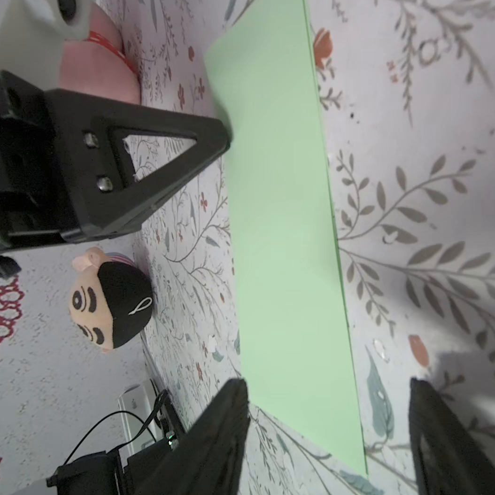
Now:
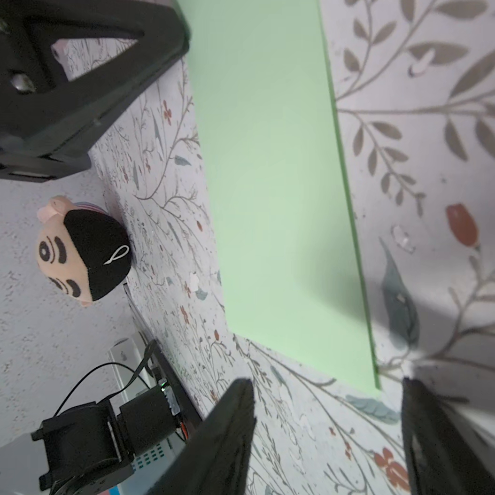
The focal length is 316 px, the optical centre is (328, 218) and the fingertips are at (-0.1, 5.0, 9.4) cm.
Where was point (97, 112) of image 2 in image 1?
[155, 199]
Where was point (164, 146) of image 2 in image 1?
[198, 226]
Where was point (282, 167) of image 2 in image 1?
[295, 273]
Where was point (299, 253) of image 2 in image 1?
[306, 342]
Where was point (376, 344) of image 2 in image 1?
[364, 428]
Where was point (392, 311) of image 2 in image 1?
[374, 404]
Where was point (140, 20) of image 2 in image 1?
[194, 130]
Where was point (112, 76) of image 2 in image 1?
[169, 174]
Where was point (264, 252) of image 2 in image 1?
[276, 334]
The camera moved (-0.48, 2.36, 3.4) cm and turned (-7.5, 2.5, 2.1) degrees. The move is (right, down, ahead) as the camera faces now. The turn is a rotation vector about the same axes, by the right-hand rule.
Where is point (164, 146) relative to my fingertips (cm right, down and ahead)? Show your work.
In image 1: (198, 226)
Lens distortion: small, but non-square pixels can throw off triangulation
Depth by eye ≈ 22.0 cm
Right of the camera ≈ -11.5 cm
Down from the camera ≈ -4.7 cm
Offset = (right, down, depth) − fingertips = (-11.5, -4.7, 22.0) − (-0.1, 5.0, 9.4) = (-11.4, -9.7, 12.6) cm
Between the fingers? no
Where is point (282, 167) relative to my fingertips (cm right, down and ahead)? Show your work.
In image 1: (295, 273)
Lens distortion: small, but non-square pixels can throw off triangulation
Depth by eye ≈ 11.9 cm
Right of the camera = (x − centre x) × depth / focal length = (282 − 328) × 11.9 / 316 = -1.7 cm
Down from the camera = (y − centre y) × depth / focal length = (167 − 218) × 11.9 / 316 = -1.9 cm
Offset = (right, down, depth) − fingertips = (-1.7, -1.9, 11.9) − (-0.1, 5.0, 9.4) = (-1.6, -6.9, 2.5) cm
Between the fingers? no
